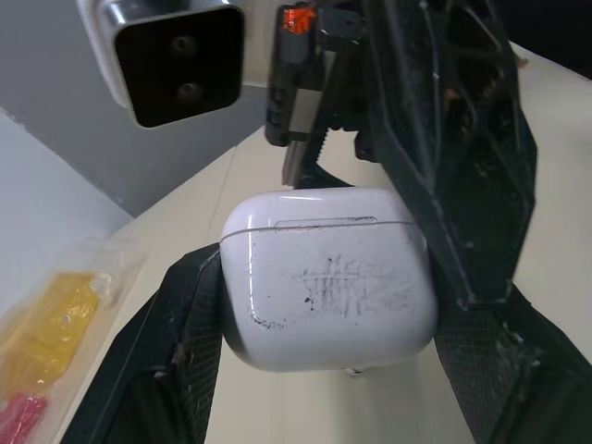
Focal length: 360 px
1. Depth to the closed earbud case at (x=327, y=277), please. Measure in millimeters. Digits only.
77
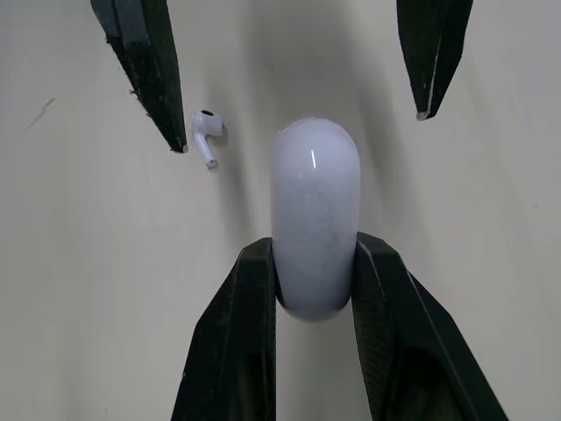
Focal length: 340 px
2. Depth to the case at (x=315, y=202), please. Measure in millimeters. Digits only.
76
